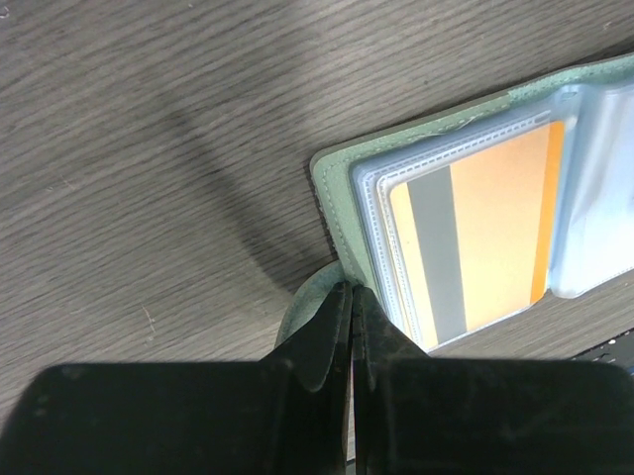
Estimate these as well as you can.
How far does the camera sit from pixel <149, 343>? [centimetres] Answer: approximately 14.8 centimetres
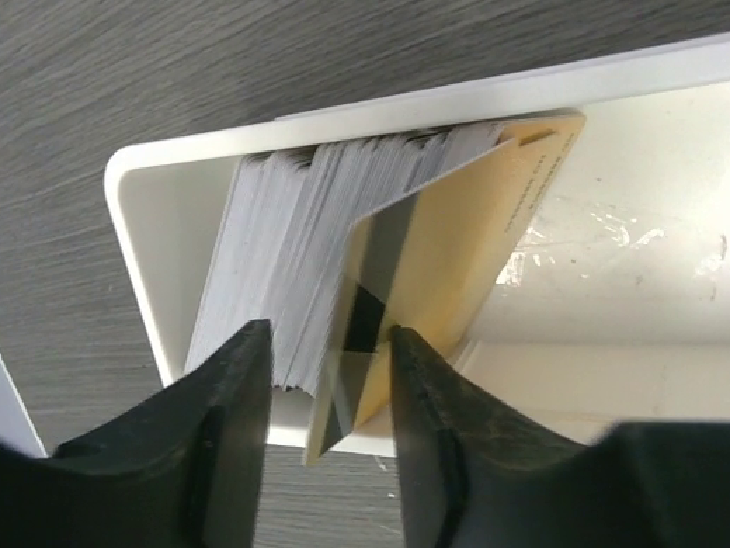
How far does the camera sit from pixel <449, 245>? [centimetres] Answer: approximately 14.3 centimetres
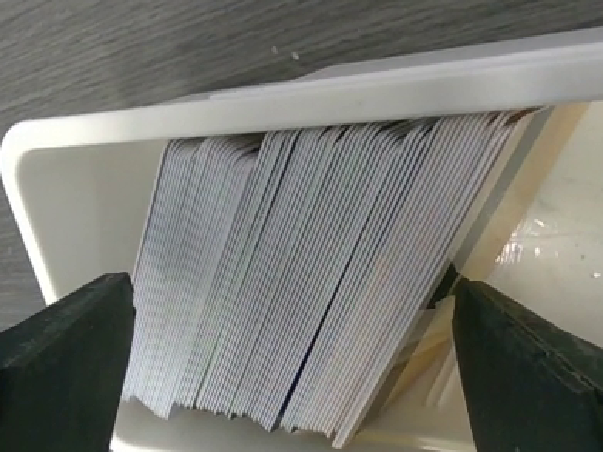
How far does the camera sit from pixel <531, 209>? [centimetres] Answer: approximately 16.8 centimetres
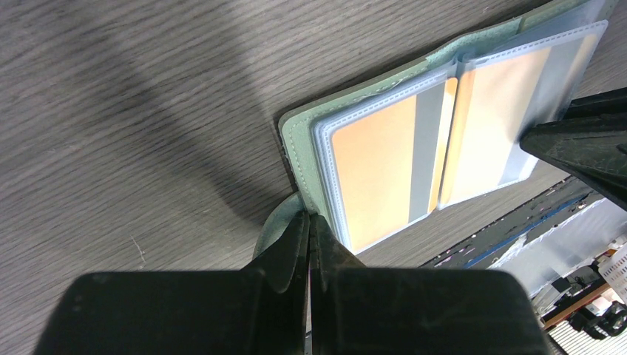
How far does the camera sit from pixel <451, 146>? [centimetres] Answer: approximately 14.6 centimetres
